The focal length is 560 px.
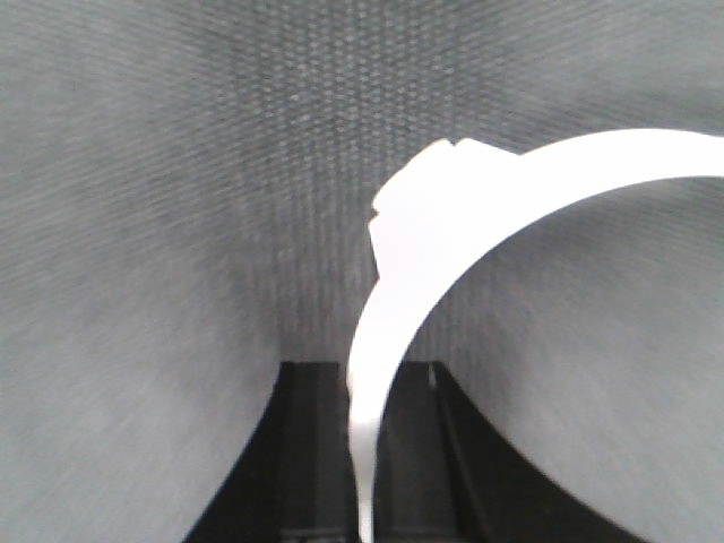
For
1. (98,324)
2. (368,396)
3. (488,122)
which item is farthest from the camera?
(98,324)

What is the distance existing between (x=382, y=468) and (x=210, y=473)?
87 mm

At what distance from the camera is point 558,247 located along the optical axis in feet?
0.422

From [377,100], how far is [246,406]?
8.5 cm

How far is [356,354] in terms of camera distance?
0.113 m

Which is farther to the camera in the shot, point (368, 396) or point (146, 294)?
point (146, 294)

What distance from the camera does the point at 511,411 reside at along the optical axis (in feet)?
0.465

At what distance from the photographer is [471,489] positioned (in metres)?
0.072

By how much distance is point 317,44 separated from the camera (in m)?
0.119

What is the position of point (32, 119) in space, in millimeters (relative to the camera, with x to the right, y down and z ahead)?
(-74, -30, 128)

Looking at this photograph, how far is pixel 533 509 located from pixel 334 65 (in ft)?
0.303

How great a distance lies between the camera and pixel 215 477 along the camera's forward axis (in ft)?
0.513

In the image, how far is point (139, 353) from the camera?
0.146 metres

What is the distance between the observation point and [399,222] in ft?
0.364

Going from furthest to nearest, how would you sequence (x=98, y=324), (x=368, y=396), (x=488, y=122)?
(x=98, y=324)
(x=488, y=122)
(x=368, y=396)

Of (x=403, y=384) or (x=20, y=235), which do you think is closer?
(x=403, y=384)

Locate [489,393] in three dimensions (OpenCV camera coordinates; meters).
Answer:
(0.032, 0.035, 0.141)

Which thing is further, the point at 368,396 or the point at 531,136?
the point at 531,136

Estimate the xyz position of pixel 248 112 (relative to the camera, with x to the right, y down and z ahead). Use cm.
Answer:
(-2.5, -3.1, 12.5)

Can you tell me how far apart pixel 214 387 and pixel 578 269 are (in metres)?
0.096

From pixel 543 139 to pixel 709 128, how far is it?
0.111 ft

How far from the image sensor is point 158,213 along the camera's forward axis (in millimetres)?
134

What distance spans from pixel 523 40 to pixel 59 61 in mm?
99
